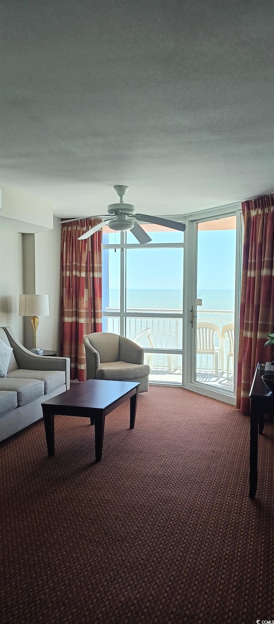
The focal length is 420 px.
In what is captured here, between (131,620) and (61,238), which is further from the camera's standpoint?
(61,238)

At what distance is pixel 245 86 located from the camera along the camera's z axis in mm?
2096

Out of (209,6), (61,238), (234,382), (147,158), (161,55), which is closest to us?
(209,6)

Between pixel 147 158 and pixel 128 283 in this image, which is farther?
pixel 128 283

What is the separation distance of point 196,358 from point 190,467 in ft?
8.64

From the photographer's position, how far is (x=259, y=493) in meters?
2.87

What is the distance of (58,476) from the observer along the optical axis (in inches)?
123

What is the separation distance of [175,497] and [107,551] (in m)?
0.72

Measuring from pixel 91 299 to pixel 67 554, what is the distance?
428 cm

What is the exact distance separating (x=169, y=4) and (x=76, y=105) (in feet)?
3.17

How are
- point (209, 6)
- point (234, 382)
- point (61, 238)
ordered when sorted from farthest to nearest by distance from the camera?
point (61, 238) → point (234, 382) → point (209, 6)

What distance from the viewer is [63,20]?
1.58 m

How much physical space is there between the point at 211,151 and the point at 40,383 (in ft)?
8.88

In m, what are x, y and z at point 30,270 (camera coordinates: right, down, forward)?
(-1.41, -0.55, 5.49)

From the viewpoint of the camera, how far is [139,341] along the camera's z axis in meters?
6.37

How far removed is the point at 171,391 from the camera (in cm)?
574

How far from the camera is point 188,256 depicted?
19.1 ft

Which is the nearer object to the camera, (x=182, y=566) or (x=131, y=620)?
(x=131, y=620)

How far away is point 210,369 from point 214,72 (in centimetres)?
413

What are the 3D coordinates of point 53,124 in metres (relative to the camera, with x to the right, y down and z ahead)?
(-0.52, -1.18, 2.62)

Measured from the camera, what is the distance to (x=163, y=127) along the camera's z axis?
2.65m

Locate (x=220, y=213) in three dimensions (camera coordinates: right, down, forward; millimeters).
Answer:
(1049, -1237, 5254)

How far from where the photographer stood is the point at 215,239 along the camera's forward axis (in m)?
5.40
